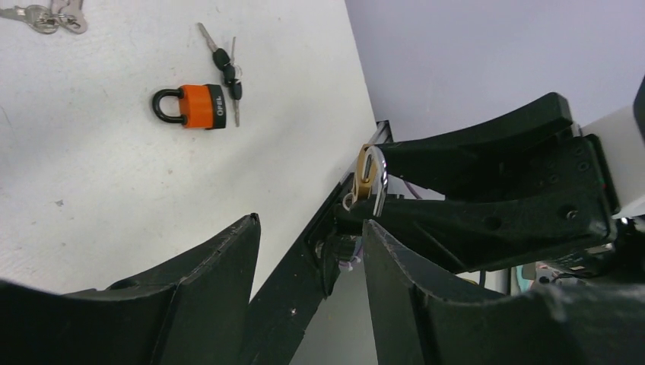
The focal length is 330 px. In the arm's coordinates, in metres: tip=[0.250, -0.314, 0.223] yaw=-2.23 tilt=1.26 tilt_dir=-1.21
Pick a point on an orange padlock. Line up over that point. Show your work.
Orange padlock: at (199, 106)
Going straight down, the gripper lands at: (89, 214)
Offset right in the picture ≈ 0.083 m
Offset up in the picture ≈ 0.106 m
Picture right, in the arm's axes = (cos(yaw), sin(yaw)) = (cos(-2.23), sin(-2.23)) = (-0.612, -0.790)
Picture up, in the arm's axes = (-sin(yaw), cos(yaw)) = (0.790, -0.612)
Move = offset right * picture right + offset up * picture up = 0.083 * (-0.612, -0.790) + 0.106 * (0.790, -0.612) = (0.033, -0.130) m
Target = tip + move = (0.250, -0.314) + (0.033, -0.130) = (0.283, -0.444) m
Distance to move = sqrt(0.033^2 + (-0.130)^2) = 0.134 m
Lined up to begin with (within 0.02 m)? 0.134 >= 0.02, so no
